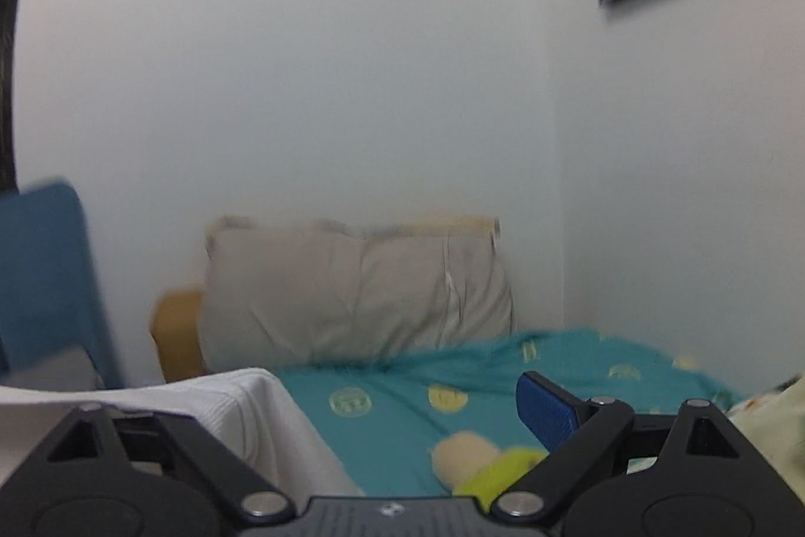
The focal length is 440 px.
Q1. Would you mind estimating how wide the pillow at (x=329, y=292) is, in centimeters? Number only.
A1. 30.3

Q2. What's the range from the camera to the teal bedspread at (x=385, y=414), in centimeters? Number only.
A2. 73.6

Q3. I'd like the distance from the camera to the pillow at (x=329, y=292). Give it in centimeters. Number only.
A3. 92.2

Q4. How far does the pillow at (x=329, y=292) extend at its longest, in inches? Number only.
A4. 27.7

